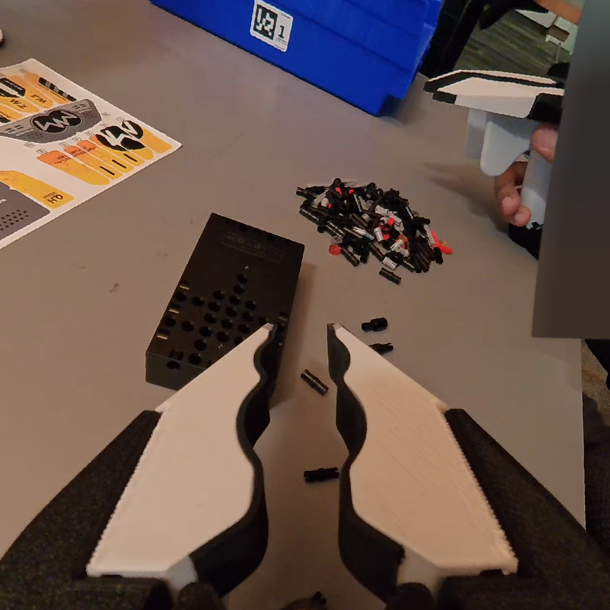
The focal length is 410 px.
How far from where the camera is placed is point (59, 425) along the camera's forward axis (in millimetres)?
164

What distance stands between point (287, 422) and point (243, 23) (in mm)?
434

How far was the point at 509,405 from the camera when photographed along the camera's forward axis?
0.250 metres

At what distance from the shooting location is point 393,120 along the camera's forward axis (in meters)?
0.493

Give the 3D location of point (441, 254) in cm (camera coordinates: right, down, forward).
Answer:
(10.8, -3.6, 33.4)

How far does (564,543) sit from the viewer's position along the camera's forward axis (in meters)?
0.061

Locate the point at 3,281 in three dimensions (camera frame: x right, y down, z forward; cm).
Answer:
(-14.3, -0.9, 20.3)

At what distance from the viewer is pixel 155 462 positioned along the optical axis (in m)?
0.078

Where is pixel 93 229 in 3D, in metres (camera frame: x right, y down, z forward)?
(-0.119, -0.039, 0.244)

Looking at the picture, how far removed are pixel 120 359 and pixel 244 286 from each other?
69 mm

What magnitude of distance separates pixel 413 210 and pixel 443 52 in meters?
1.563

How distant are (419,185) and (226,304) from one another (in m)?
0.277

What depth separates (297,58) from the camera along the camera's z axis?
472mm

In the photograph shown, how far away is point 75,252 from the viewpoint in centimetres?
22.9

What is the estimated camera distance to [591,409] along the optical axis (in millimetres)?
307

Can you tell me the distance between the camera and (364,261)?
0.301m
